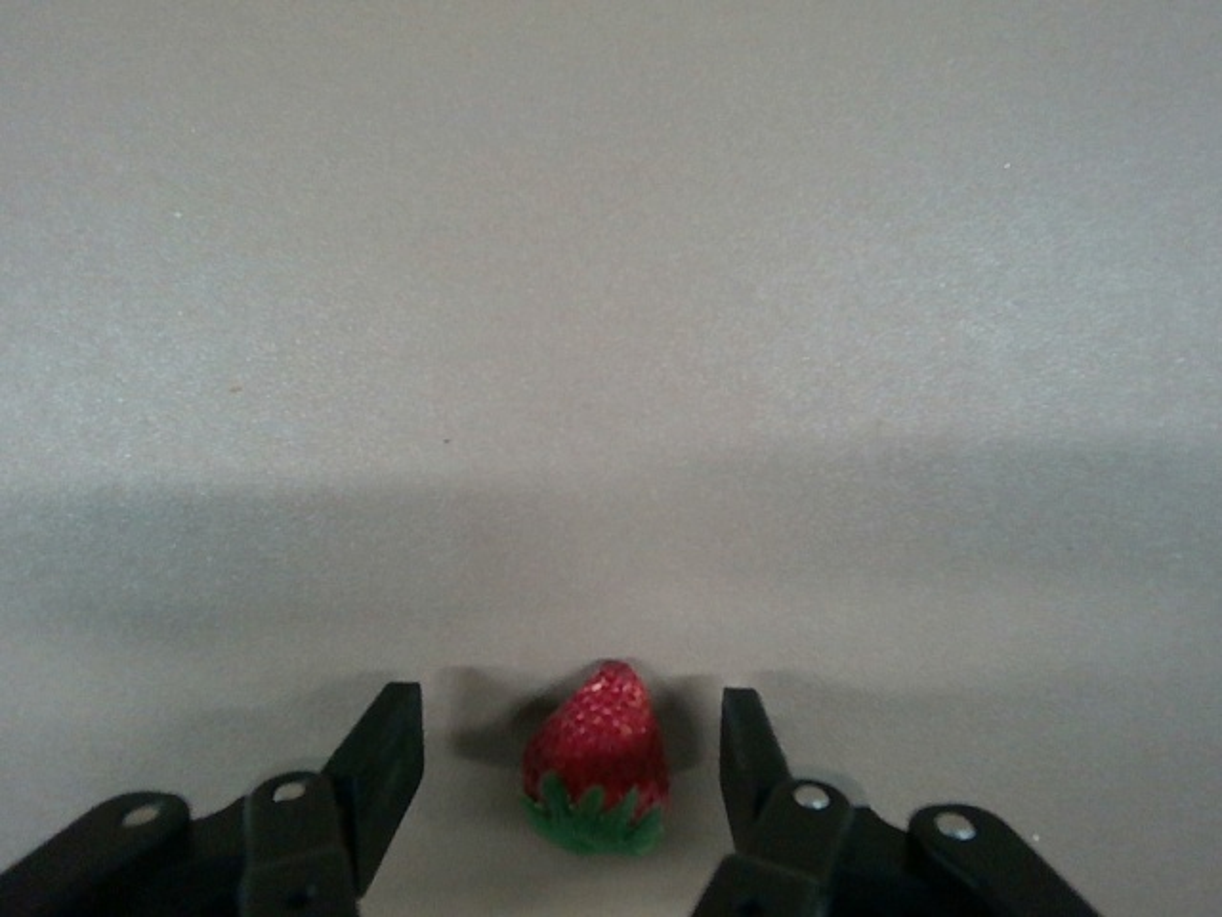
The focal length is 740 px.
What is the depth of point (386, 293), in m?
0.160
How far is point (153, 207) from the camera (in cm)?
16.0
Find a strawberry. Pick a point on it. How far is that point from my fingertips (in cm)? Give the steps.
Where the fingertips would meet: at (570, 746), depth: about 16.4 cm
Strawberry: at (596, 782), depth: about 14.0 cm
Forward = object depth - fingertip depth = 14.0 - 16.4 = -2.4 cm
Right of the fingertips: about 0.6 cm
Down from the fingertips: about -0.2 cm
Straight-line distance = sqrt(forward^2 + right^2 + down^2) = sqrt((-2.4)^2 + 0.6^2 + (-0.2)^2) = 2.5 cm
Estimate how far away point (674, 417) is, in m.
0.161
